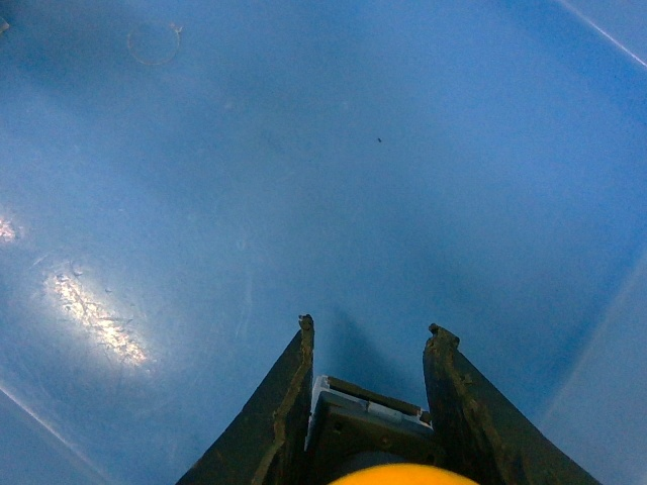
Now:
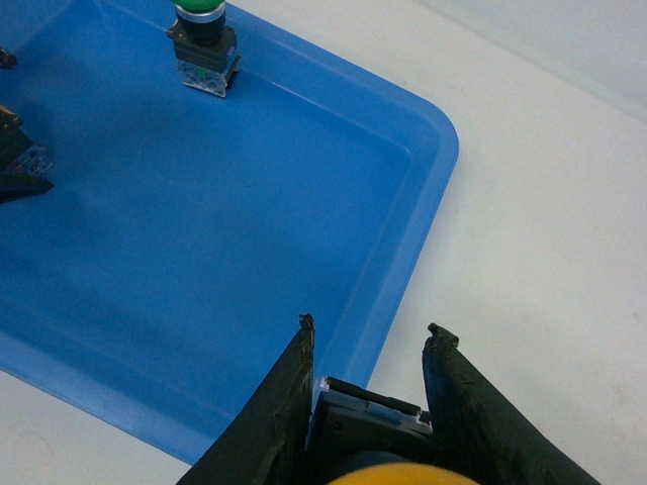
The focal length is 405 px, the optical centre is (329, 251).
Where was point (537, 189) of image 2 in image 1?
out of view
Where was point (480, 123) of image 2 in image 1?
out of view
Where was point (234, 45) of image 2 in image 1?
out of view
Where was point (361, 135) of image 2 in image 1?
[622, 57]
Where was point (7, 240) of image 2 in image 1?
out of view
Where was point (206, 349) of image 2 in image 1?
hidden
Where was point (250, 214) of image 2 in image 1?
[373, 188]
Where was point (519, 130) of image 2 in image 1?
out of view
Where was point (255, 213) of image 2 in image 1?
[383, 188]
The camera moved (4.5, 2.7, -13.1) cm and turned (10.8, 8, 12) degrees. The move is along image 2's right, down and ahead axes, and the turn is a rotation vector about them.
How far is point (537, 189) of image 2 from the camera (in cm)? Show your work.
In image 1: out of view, so can't triangulate
Depth: about 30.9 cm
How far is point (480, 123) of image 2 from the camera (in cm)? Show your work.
In image 1: out of view, so can't triangulate
Depth: about 32.3 cm
